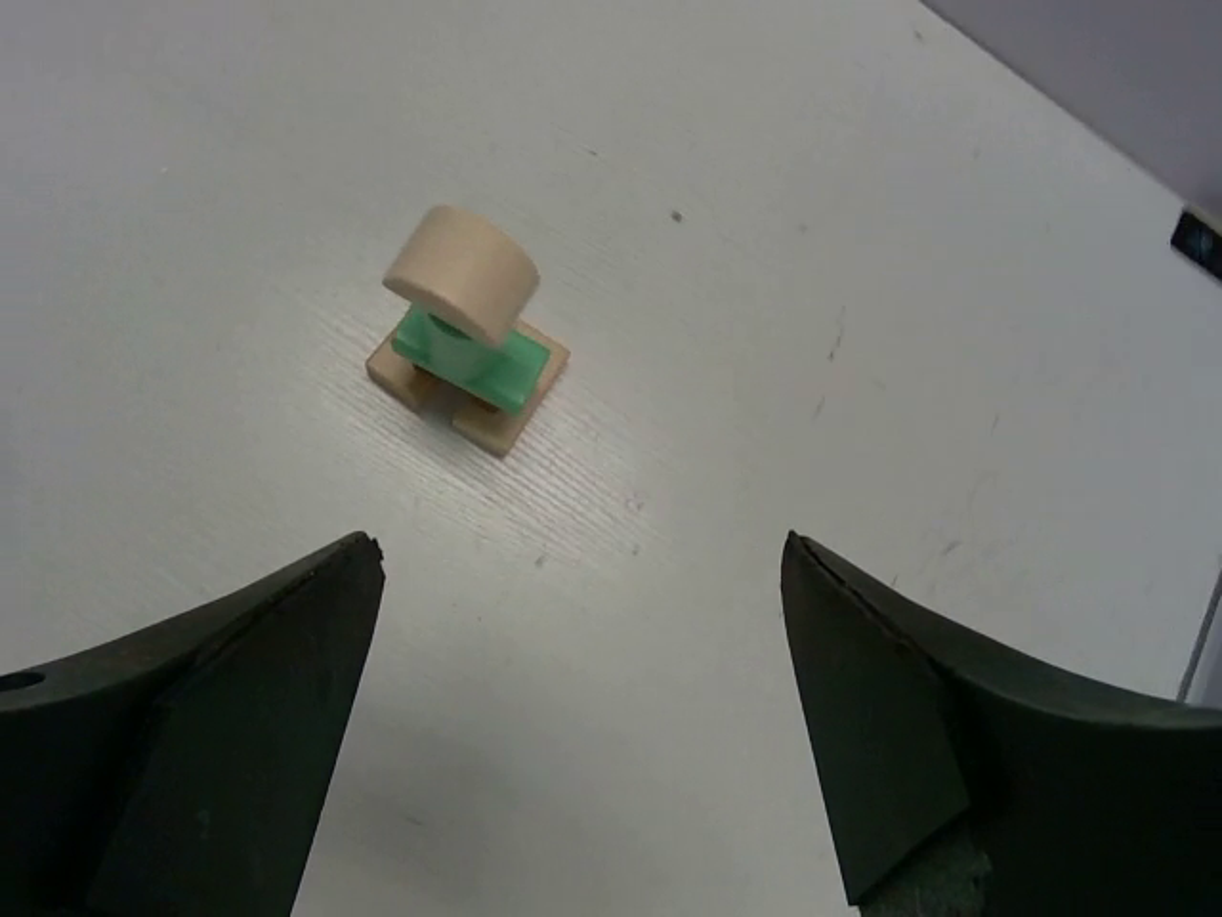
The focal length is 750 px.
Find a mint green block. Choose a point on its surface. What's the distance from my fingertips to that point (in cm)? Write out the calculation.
Where the fingertips would meet: at (579, 553), depth ≈ 14.9 cm
Mint green block: at (503, 373), depth ≈ 30.9 cm
Ahead = object depth − fingertip depth = 30.9 − 14.9 = 16.0 cm
Right of the fingertips ≈ -3.8 cm
Down from the fingertips ≈ -5.6 cm
Total distance = √(ahead² + right² + down²) = √(16.0² + (-3.8)² + (-5.6)²) = 17.4 cm
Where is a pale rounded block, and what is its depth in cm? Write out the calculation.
Location: (461, 268)
Edge pixels: (411, 237), (522, 307)
Span in the image = √((522 − 411)² + (307 − 237)²) = 131 px
Physical span ≈ 4.1 cm
Depth = focal length × physical span / span in the image = 750 × 4.1 / 131 = 23.5 cm
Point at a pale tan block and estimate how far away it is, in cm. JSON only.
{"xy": [489, 428], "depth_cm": 35.1}
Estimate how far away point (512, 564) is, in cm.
35.9
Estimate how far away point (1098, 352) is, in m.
0.45
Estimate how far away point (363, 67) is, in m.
0.38
